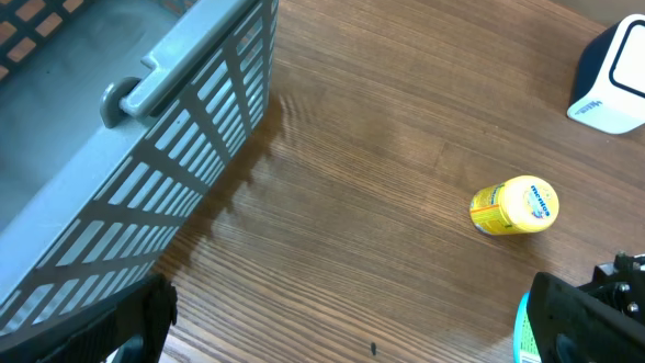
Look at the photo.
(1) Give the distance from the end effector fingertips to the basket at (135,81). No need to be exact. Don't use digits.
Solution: one hundred eight millimetres
